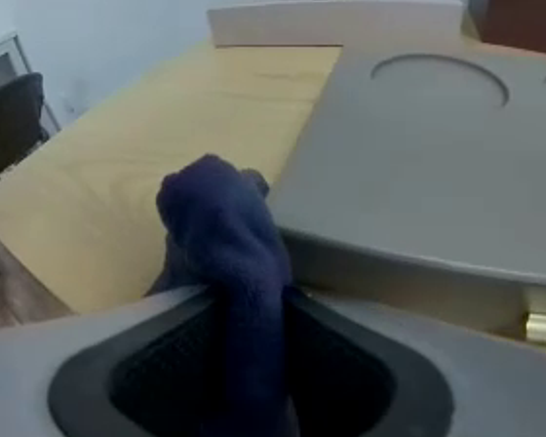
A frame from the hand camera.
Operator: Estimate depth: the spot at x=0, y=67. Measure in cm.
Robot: 102.7 cm
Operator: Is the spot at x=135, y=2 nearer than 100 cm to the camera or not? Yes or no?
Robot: Yes
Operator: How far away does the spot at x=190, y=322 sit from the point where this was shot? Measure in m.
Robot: 0.088 m
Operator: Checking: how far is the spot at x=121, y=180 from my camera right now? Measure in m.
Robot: 0.203 m
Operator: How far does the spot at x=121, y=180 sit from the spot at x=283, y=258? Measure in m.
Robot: 0.153 m
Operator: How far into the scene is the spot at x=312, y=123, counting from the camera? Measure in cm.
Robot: 13.5 cm
